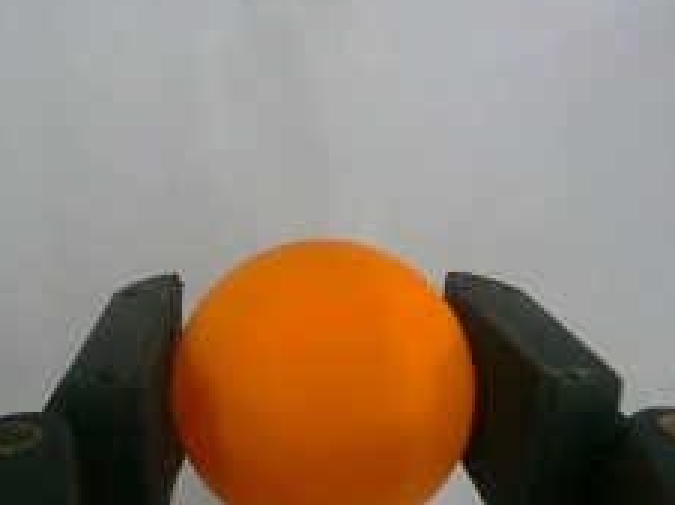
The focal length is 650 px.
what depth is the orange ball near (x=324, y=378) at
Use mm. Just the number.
86
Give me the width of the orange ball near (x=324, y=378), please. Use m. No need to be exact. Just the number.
0.04
